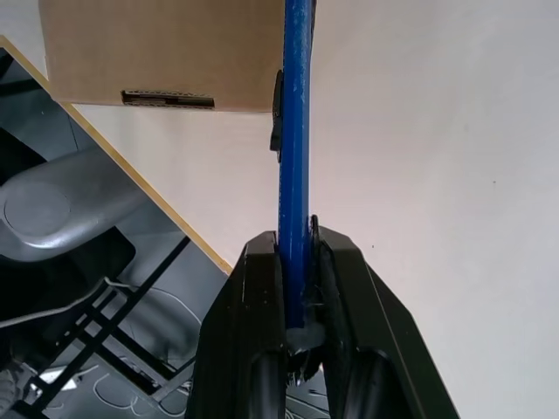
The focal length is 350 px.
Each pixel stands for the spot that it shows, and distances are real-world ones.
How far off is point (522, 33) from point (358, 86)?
80 mm

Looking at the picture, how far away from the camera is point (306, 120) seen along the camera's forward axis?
0.08 metres

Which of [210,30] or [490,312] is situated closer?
[210,30]

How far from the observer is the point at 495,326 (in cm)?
21.9

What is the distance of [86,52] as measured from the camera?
120 mm

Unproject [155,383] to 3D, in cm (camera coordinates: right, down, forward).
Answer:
(-38.7, 57.2, 110.5)

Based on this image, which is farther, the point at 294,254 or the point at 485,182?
the point at 485,182

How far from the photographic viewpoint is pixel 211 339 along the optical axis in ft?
0.20

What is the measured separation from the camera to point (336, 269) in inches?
2.87

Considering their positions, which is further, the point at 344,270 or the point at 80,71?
the point at 80,71

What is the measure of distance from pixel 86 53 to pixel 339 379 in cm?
13.0

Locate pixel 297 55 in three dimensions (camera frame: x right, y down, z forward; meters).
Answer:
(0.006, -0.039, 0.087)

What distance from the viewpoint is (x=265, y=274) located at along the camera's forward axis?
73 millimetres

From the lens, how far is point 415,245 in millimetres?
205

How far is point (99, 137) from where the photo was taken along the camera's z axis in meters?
0.19

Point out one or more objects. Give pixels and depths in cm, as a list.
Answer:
- blue cutter (296, 131): 8.3 cm

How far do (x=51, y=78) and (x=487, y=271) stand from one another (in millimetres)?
241

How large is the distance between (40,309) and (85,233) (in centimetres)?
19.2
